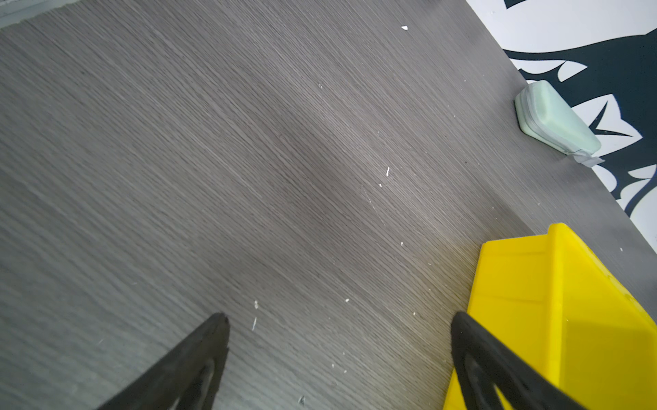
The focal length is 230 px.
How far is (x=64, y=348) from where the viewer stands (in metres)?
0.11

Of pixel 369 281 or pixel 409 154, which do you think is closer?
pixel 369 281

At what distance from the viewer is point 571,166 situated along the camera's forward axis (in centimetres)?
43.1

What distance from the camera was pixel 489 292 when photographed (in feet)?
0.71

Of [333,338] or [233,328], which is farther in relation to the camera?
[333,338]

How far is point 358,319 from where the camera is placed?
0.585ft

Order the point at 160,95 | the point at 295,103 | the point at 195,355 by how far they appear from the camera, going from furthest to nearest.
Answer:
1. the point at 295,103
2. the point at 160,95
3. the point at 195,355

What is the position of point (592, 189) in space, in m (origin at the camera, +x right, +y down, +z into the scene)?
(0.518, -0.024, 0.450)

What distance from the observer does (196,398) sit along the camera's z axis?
0.08 meters

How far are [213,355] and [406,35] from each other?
366 millimetres

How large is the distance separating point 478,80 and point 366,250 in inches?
13.17

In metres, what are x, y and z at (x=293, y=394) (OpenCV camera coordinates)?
(-0.023, 0.116, 0.148)

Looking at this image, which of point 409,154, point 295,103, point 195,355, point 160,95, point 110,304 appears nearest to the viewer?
point 195,355

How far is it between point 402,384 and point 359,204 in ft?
0.45

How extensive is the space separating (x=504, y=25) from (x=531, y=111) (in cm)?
20.4

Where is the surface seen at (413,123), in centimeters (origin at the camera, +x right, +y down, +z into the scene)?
(9.6, -8.3, 26.2)

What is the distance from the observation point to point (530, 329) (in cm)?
16.9

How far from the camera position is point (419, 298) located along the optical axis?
0.680 feet

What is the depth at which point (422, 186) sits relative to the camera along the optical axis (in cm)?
24.3

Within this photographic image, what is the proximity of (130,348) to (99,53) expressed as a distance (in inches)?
6.72

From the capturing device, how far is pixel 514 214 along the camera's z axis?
305 millimetres

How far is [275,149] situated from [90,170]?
11.0 cm
